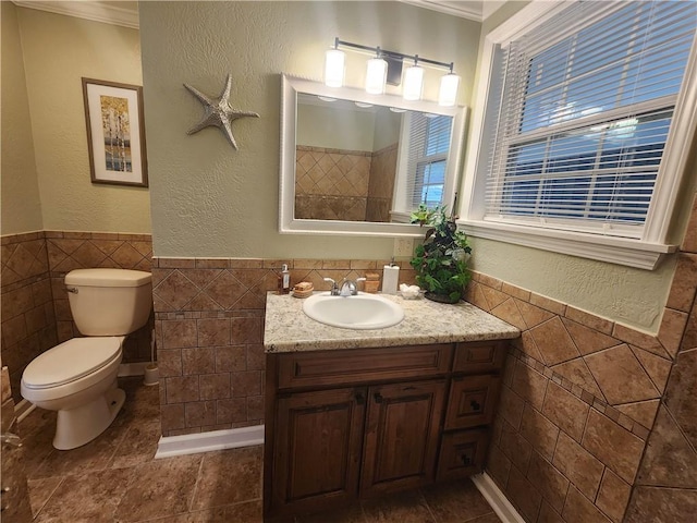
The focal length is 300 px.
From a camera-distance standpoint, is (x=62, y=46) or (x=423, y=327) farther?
(x=62, y=46)

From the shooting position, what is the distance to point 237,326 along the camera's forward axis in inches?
62.2

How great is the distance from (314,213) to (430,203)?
696 mm

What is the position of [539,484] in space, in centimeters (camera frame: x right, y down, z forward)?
(78, 90, 121)

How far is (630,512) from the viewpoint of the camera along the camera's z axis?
3.03 feet

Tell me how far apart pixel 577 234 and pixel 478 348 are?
1.91 ft

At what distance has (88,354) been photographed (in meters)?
1.62

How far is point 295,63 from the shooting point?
1420 millimetres

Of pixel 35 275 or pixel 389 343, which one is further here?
pixel 35 275

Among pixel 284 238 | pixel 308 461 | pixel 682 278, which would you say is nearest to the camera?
pixel 682 278

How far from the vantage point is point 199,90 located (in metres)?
1.35

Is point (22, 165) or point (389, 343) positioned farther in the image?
point (22, 165)

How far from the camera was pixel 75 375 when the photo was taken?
4.79ft

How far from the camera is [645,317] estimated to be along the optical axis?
900mm

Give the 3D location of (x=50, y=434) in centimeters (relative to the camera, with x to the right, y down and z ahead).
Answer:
(-167, 97, 167)

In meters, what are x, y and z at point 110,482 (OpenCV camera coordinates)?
(-1.13, 1.05, 1.42)

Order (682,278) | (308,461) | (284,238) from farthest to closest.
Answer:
(284,238) > (308,461) > (682,278)

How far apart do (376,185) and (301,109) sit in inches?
21.2

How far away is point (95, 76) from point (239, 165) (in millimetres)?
1262

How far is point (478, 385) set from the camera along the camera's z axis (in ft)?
4.38

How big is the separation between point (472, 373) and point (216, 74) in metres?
1.76

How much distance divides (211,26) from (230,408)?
188cm

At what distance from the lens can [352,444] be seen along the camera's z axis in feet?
4.01
